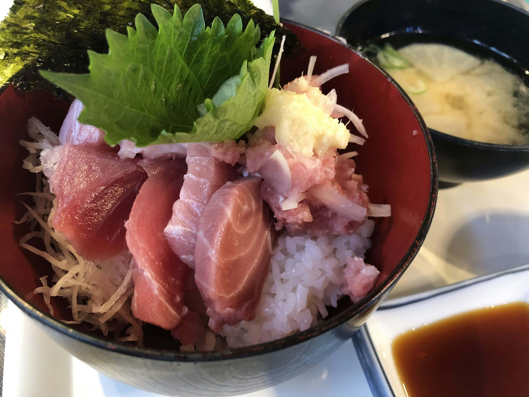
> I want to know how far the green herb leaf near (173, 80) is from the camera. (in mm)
I'd say 180 millimeters.
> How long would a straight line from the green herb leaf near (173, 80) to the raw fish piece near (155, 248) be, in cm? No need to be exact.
They're about 6 centimeters apart.
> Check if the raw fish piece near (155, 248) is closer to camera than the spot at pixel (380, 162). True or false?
true
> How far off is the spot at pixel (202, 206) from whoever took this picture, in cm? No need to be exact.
The depth is 19 centimeters.
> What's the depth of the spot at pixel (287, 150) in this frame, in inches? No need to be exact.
It's roughly 7 inches from the lens.
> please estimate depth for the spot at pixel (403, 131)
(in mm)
I'd estimate 212 millimeters.
